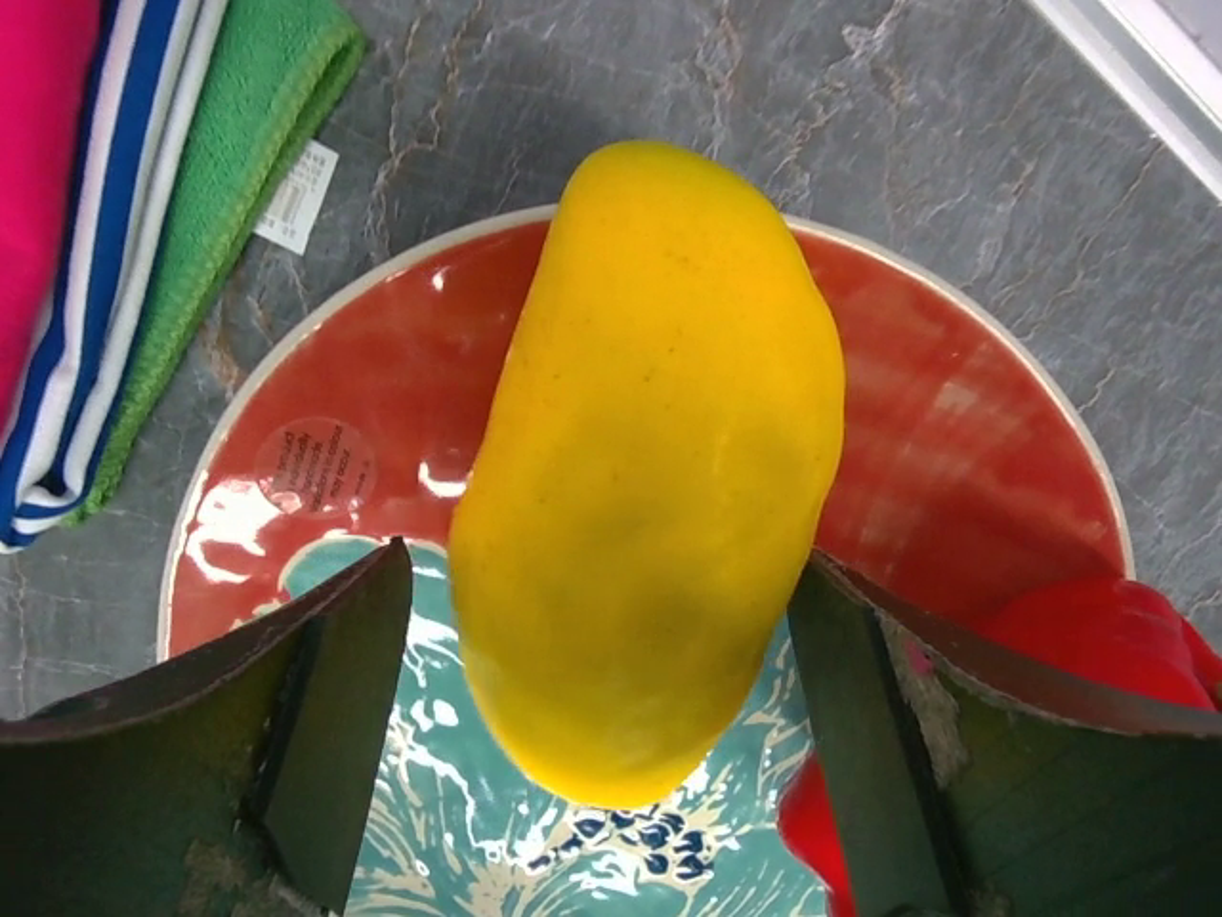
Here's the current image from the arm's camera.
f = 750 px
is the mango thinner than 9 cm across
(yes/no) Yes
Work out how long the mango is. 10.9 cm
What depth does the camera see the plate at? 15.8 cm
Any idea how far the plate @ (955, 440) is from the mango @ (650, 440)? 8.0 cm
